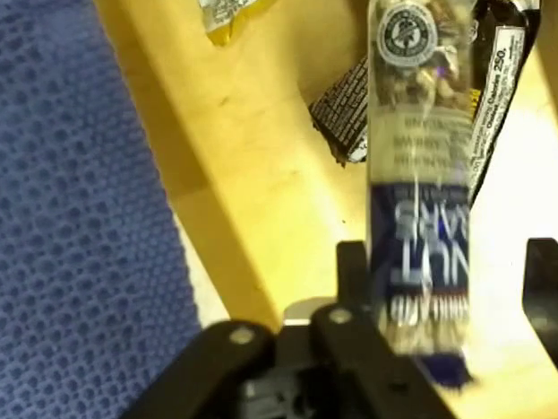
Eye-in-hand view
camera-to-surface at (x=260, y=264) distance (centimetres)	35
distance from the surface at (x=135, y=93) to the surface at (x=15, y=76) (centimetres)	16
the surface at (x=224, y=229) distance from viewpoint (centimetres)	34
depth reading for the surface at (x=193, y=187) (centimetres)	34
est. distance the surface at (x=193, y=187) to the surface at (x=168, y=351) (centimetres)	16
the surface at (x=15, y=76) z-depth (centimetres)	16
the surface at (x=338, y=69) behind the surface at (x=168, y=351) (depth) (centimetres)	13
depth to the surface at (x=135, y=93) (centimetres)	32
